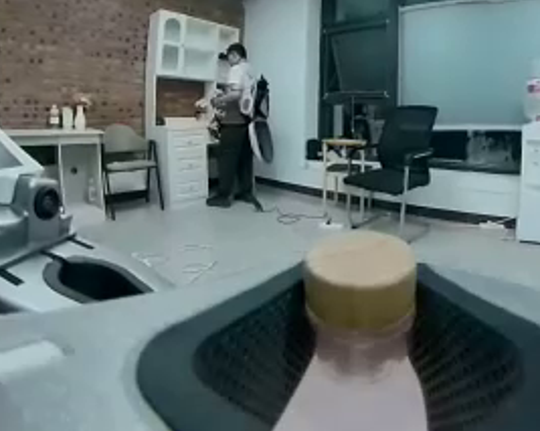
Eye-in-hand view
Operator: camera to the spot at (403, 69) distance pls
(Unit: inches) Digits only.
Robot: 96.6
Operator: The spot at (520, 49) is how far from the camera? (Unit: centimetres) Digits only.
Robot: 164.5
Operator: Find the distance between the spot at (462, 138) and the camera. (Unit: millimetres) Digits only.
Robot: 2246
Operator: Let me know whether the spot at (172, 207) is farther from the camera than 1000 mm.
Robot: yes
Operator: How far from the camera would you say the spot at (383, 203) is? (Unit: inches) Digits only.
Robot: 105.1
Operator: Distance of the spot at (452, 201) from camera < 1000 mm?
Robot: no
